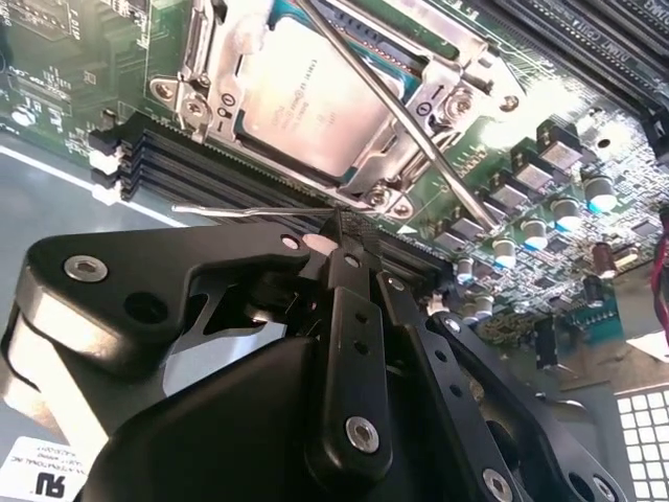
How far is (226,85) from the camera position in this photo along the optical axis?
12.3 centimetres

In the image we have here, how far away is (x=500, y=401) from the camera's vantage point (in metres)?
0.100

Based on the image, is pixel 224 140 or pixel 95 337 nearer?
pixel 95 337

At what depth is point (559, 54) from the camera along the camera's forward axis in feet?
0.337

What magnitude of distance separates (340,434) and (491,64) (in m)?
0.098

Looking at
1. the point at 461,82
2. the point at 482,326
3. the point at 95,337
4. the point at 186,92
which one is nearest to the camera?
the point at 95,337

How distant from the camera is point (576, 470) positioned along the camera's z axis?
83mm

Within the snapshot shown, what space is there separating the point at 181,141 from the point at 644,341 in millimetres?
185

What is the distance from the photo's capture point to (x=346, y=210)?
0.164 m

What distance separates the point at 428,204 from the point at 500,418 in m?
0.082

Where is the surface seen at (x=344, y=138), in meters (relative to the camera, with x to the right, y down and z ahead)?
(0.003, -0.035, 0.130)

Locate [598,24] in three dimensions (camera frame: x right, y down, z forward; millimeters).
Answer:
(62, -53, 95)

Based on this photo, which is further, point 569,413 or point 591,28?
point 569,413

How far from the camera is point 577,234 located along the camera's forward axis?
0.152m

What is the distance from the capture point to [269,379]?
74 millimetres

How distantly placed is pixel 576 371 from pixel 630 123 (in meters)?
0.120

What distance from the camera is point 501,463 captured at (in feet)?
0.228

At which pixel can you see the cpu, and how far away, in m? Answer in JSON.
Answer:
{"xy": [314, 99], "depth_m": 0.121}
